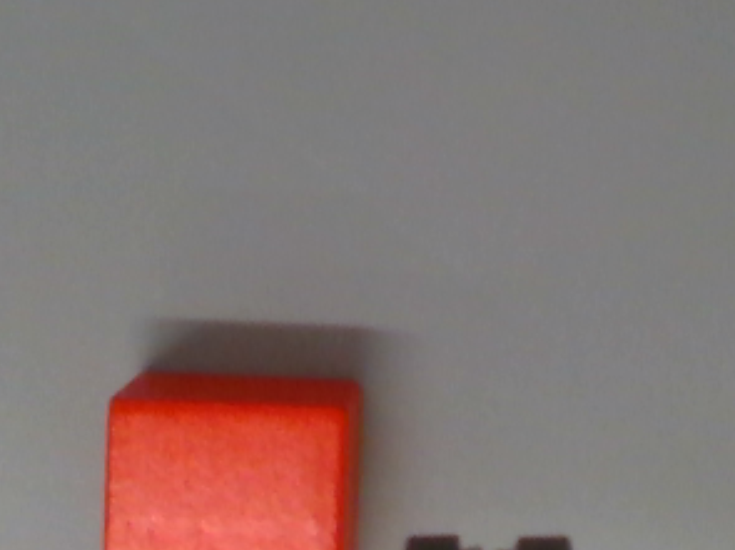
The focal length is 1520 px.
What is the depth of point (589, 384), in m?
0.299
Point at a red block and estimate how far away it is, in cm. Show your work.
Location: (230, 469)
Edge pixels: (107, 500), (353, 511)
Apparent span = √((353 - 107)² + (511 - 500)²) = 246 px
Real span ≈ 4.5 cm
Distance = focal length · real span / apparent span = 1520 · 4.5 / 246 = 27.8 cm
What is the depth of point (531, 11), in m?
0.296
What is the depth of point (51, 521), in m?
0.304
